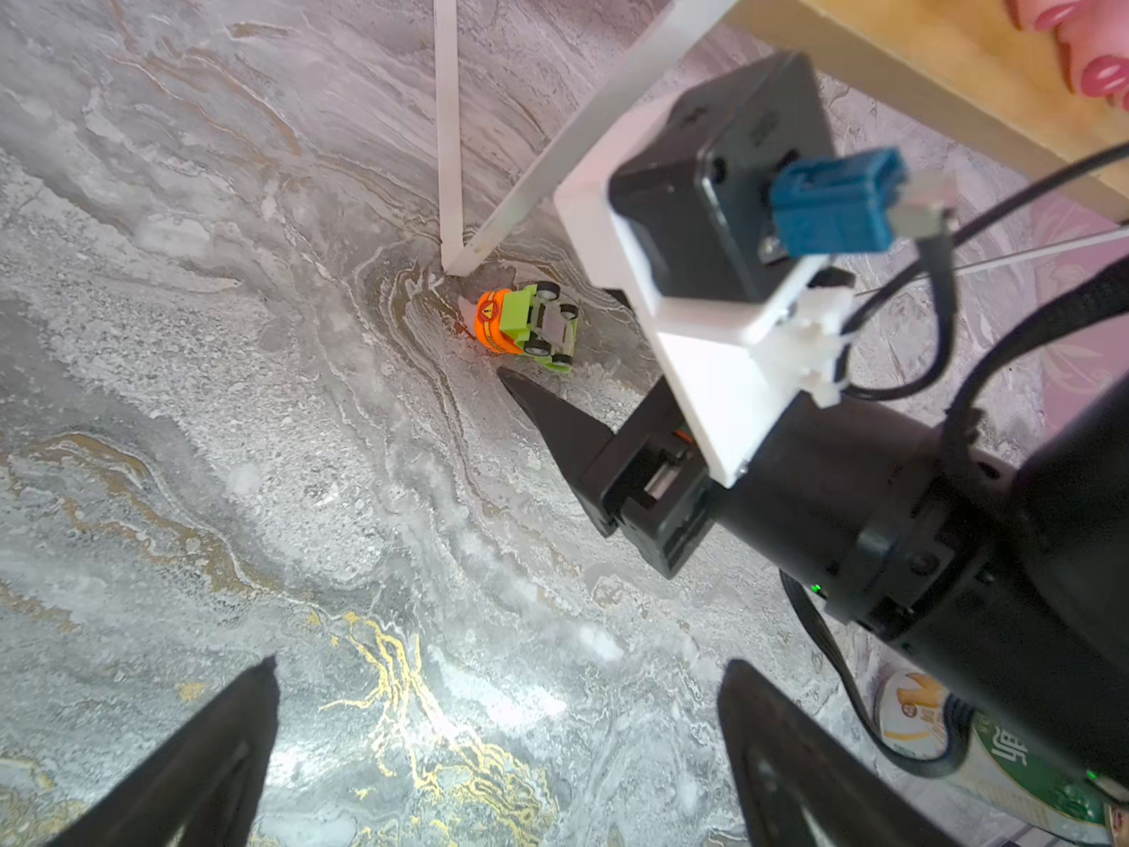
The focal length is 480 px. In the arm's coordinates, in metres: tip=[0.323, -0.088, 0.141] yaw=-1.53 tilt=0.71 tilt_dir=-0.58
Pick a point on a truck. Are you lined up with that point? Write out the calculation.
Truck: at (526, 329)
Spot straight below the gripper: (366, 563)
Error right in the image ≈ 0.062 m
Error up in the image ≈ 0.098 m
Image right, in the arm's axes = (cos(yaw), sin(yaw)) = (cos(-1.53), sin(-1.53)) = (0.041, -0.999)
Image up, in the arm's axes = (-sin(yaw), cos(yaw)) = (0.999, 0.041)
Move = error right × image right + error up × image up = 0.062 × (0.041, -0.999) + 0.098 × (0.999, 0.041) = (0.100, -0.058) m
Goal = tip + move = (0.323, -0.088) + (0.100, -0.058) = (0.423, -0.146) m
Length of the move = √(0.100² + (-0.058)²) = 0.116 m
Lined up (within 0.02 m)? 0.116 ≥ 0.02, so no
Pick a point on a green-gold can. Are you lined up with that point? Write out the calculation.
Green-gold can: at (925, 725)
Spot straight below the gripper: (366, 563)
Error right in the image ≈ 0.389 m
Error up in the image ≈ -0.135 m
Image right, in the arm's axes = (cos(yaw), sin(yaw)) = (cos(-1.53), sin(-1.53)) = (0.041, -0.999)
Image up, in the arm's axes = (-sin(yaw), cos(yaw)) = (0.999, 0.041)
Move = error right × image right + error up × image up = 0.389 × (0.041, -0.999) + (-0.135) × (0.999, 0.041) = (-0.119, -0.394) m
Goal = tip + move = (0.323, -0.088) + (-0.119, -0.394) = (0.204, -0.482) m
Length of the move = √((-0.119)² + (-0.394)²) = 0.412 m
Lined up (within 0.02 m)? 0.412 ≥ 0.02, so no
